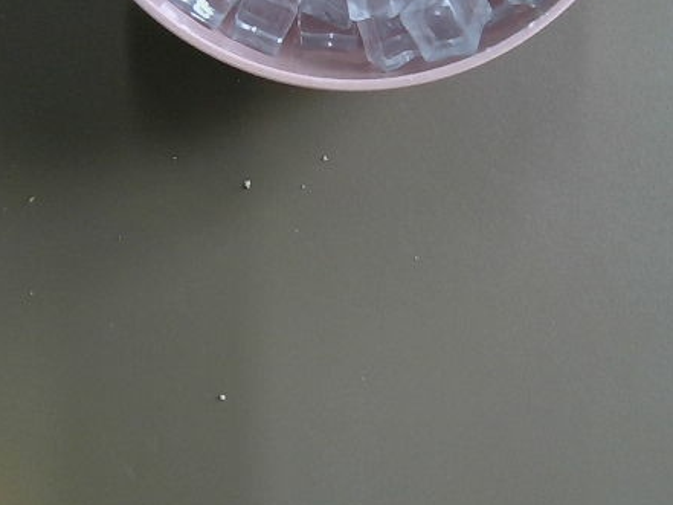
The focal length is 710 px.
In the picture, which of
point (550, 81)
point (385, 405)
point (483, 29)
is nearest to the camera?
point (483, 29)

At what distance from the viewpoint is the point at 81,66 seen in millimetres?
321

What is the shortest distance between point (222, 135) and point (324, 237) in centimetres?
6.6

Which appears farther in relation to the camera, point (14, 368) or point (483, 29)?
point (14, 368)

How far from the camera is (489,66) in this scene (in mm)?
314

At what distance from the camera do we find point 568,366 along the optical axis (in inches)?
13.03

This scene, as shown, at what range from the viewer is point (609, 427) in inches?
13.15

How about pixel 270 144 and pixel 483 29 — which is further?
pixel 270 144

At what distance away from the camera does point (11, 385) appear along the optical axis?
13.42 inches

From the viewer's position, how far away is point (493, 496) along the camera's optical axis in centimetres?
34.0

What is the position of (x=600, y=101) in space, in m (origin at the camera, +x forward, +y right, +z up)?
(0.315, 0.121, 0.069)

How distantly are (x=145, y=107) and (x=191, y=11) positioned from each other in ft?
0.295

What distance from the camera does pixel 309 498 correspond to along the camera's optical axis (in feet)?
1.127

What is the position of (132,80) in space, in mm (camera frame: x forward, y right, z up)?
(321, -93, 79)

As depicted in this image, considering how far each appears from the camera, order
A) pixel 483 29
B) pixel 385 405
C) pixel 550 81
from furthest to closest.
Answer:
pixel 385 405 → pixel 550 81 → pixel 483 29

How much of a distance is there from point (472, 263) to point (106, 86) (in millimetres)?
187

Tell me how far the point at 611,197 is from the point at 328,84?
165 mm

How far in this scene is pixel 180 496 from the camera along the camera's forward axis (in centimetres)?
34.5

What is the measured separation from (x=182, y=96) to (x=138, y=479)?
0.595 ft

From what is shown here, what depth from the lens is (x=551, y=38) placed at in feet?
1.023

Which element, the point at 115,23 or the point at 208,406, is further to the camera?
the point at 208,406

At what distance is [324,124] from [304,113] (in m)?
0.010

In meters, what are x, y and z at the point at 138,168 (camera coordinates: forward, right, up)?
(0.326, -0.091, 0.039)
